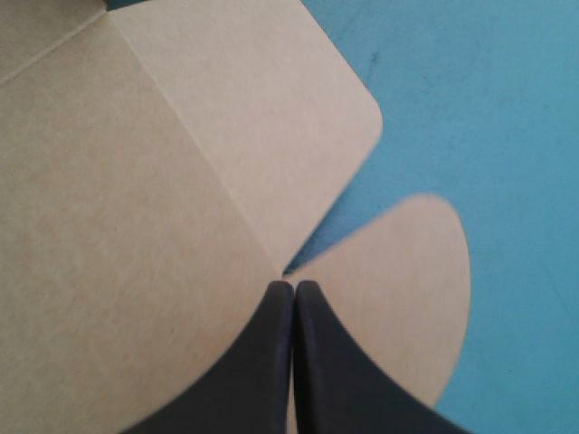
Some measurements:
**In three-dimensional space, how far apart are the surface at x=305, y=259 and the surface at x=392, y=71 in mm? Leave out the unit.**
153

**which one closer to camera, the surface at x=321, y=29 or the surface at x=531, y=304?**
surface at x=531, y=304

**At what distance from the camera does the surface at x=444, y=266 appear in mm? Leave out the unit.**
288

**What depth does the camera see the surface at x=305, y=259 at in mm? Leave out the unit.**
282

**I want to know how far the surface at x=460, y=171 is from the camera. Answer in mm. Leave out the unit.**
309

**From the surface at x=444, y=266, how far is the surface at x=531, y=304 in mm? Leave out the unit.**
59

